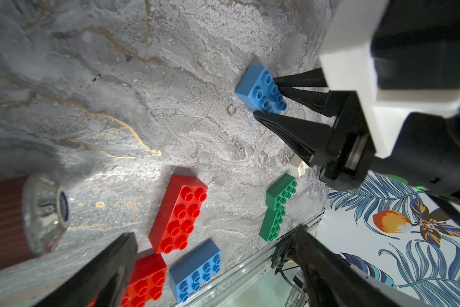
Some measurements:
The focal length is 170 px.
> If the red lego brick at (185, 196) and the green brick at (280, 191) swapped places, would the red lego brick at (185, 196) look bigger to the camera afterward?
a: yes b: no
b
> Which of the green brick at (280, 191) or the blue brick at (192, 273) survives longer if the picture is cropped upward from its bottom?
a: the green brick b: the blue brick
a
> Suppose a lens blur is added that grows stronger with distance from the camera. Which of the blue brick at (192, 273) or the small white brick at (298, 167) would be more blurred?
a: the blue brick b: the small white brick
b
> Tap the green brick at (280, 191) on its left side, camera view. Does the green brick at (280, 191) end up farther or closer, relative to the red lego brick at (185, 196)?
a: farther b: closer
a
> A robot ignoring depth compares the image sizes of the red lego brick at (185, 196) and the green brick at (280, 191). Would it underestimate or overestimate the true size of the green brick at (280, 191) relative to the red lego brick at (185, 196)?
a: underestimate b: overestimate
a
